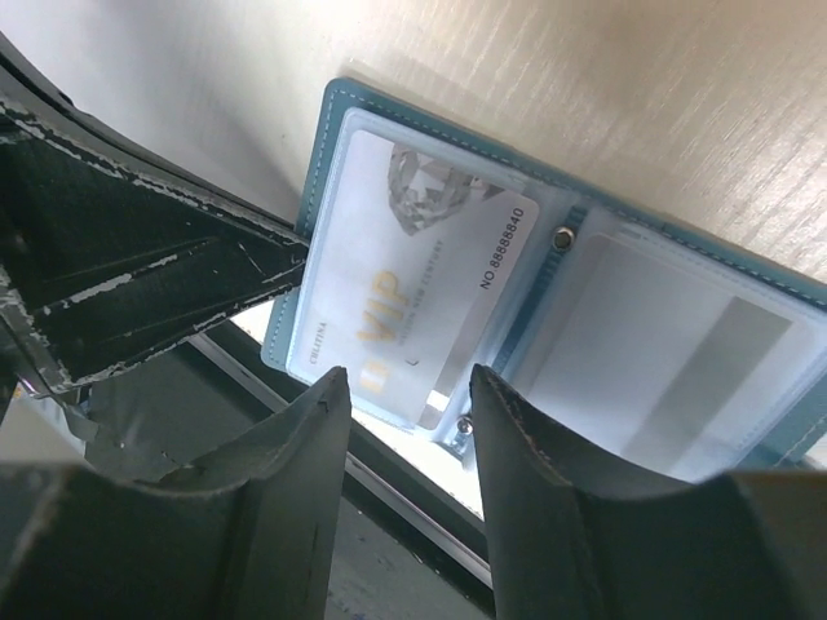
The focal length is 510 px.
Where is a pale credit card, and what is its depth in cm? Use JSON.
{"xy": [414, 278], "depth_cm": 15.3}
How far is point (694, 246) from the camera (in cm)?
12.9
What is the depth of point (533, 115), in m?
0.13
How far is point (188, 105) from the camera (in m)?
0.18
